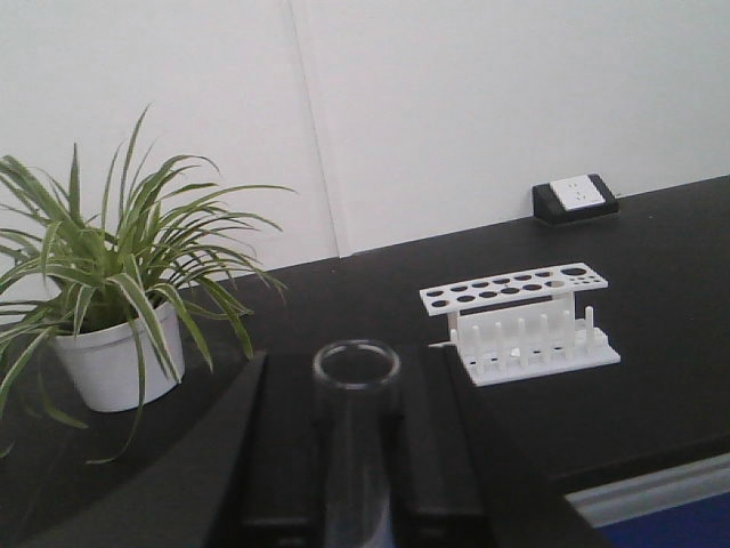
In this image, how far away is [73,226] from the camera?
2.400 ft

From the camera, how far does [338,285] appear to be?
1.049m

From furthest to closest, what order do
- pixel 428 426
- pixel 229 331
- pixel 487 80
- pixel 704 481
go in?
1. pixel 487 80
2. pixel 229 331
3. pixel 704 481
4. pixel 428 426

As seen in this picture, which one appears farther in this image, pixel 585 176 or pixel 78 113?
pixel 585 176

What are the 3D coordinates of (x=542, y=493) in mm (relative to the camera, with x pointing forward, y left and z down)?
(74, -25, 32)

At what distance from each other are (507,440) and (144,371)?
0.666 metres

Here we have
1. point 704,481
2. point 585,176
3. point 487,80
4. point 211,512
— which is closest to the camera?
point 211,512

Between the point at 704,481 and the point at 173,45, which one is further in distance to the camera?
the point at 173,45

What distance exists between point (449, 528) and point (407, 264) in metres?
1.026

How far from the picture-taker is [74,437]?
715mm

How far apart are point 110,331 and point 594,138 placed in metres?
1.022

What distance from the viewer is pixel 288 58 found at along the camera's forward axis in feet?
3.499

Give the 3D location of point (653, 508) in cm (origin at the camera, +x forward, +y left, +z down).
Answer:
(59.1, -31.2, 27.0)

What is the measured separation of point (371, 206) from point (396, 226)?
0.239 feet

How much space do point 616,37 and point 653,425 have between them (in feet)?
2.867

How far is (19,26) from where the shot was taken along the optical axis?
38.60 inches

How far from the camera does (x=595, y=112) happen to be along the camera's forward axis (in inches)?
47.10

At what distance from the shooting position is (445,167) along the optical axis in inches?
46.53

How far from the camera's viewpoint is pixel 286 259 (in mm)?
1191

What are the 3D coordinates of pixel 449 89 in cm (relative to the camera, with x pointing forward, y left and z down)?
(113.2, -19.3, -32.0)

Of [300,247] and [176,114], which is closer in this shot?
[176,114]

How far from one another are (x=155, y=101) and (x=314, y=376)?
1.058 metres

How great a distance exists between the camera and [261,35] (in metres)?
1.047
